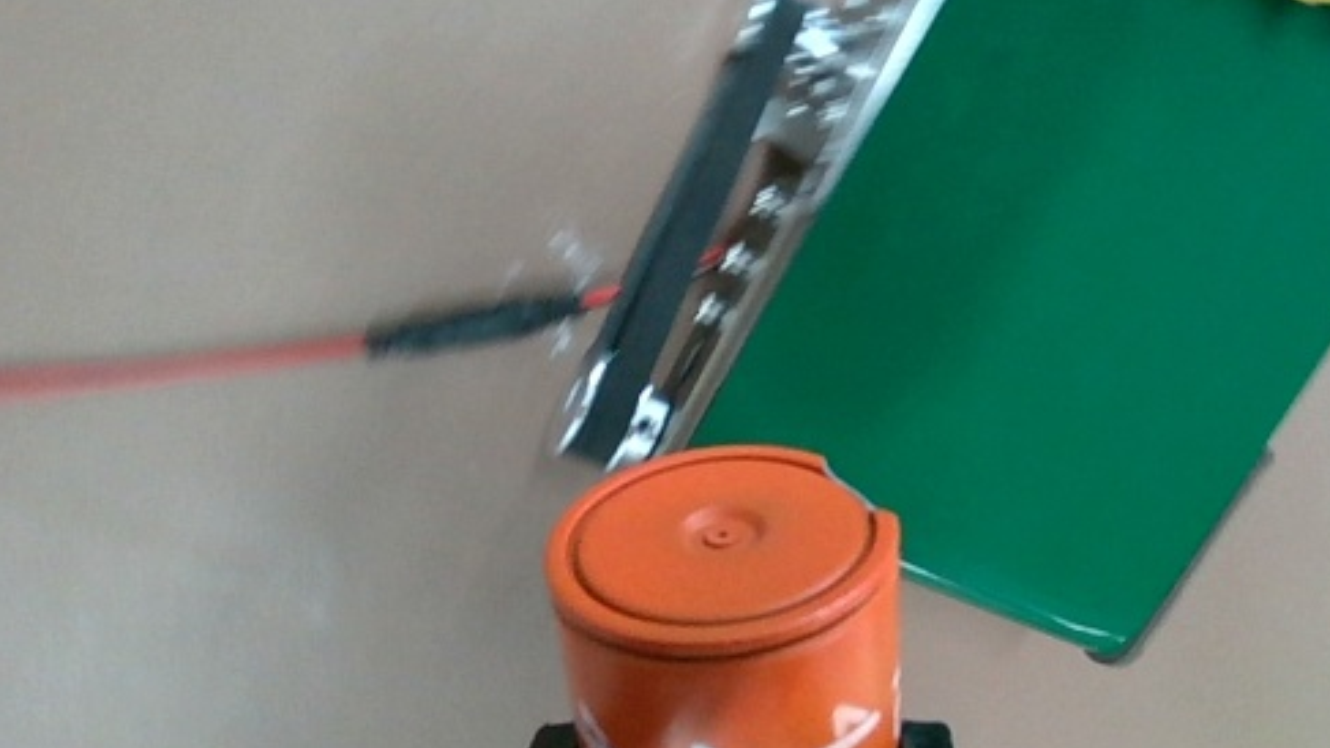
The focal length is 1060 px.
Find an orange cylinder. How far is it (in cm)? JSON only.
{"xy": [727, 580], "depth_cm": 12.4}
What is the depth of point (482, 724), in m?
0.34
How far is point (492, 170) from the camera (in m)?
0.28
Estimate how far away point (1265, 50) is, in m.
0.25
